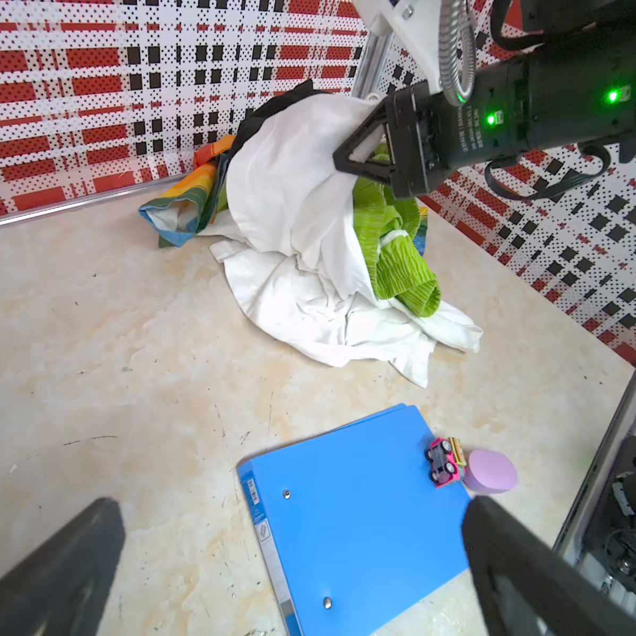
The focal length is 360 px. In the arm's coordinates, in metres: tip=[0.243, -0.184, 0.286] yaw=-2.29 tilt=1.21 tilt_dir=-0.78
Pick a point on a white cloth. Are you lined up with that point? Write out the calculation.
White cloth: at (297, 274)
Spot straight below the gripper: (227, 618)
Offset right in the picture ≈ 0.053 m
Offset up in the picture ≈ 0.342 m
Picture right, in the arm's axes = (cos(yaw), sin(yaw)) = (cos(-2.29), sin(-2.29)) = (-0.659, -0.752)
Picture up, in the arm's axes = (-sin(yaw), cos(yaw)) = (0.752, -0.659)
Move = offset right × picture right + offset up × picture up = 0.053 × (-0.659, -0.752) + 0.342 × (0.752, -0.659) = (0.222, -0.265) m
Target = tip + move = (0.243, -0.184) + (0.222, -0.265) = (0.465, -0.449) m
Length of the move = √(0.222² + (-0.265)²) = 0.346 m
Lined up (within 0.02 m)? 0.346 ≥ 0.02, so no
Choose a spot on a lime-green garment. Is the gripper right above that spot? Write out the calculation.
Lime-green garment: at (403, 276)
Spot straight below the gripper: (227, 618)
Offset right in the picture ≈ 0.175 m
Offset up in the picture ≈ 0.304 m
Picture right, in the arm's axes = (cos(yaw), sin(yaw)) = (cos(-2.29), sin(-2.29)) = (-0.659, -0.752)
Picture up, in the arm's axes = (-sin(yaw), cos(yaw)) = (0.752, -0.659)
Move = offset right × picture right + offset up × picture up = 0.175 × (-0.659, -0.752) + 0.304 × (0.752, -0.659) = (0.113, -0.332) m
Target = tip + move = (0.243, -0.184) + (0.113, -0.332) = (0.356, -0.516) m
Length of the move = √(0.113² + (-0.332)²) = 0.351 m
Lined up (within 0.02 m)? 0.351 ≥ 0.02, so no
